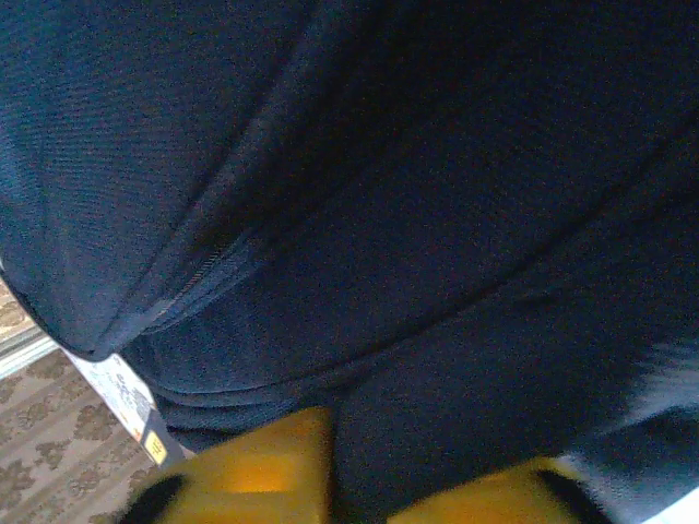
Is the spot at (521, 137) or the spot at (30, 389) the nearer one?
=> The spot at (521, 137)
How far away does the backpack seen at (436, 272) sit from the point where this was shot?
=> 8.5 centimeters
How far back from the lens is the spot at (502, 181)?
=> 7.5 centimeters
For the log: distance between the spot at (269, 152) and the backpack seen at (436, 272)?
=> 4.2 centimeters
Find the depth of the spot at (220, 119).
=> 8.9 centimeters
How far is the spot at (413, 430) from me, looking through this camera?
=> 7.2 centimeters
